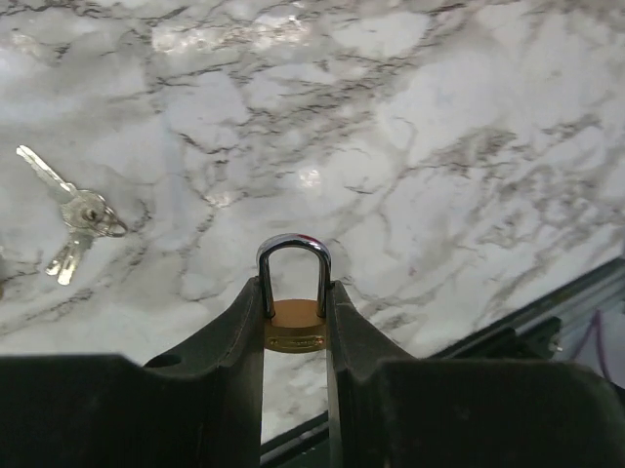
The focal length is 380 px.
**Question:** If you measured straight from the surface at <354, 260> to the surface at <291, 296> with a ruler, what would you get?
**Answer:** 17.2 cm

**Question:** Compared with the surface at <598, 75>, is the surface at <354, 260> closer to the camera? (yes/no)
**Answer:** yes

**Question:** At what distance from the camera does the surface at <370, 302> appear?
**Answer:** 31.4 cm

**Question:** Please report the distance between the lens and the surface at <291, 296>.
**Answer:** 12.2 cm

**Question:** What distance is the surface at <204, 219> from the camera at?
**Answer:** 22.0 cm

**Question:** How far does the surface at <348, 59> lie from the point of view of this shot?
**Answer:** 23.2 cm

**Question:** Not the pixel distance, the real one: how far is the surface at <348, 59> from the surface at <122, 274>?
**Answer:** 18.1 cm

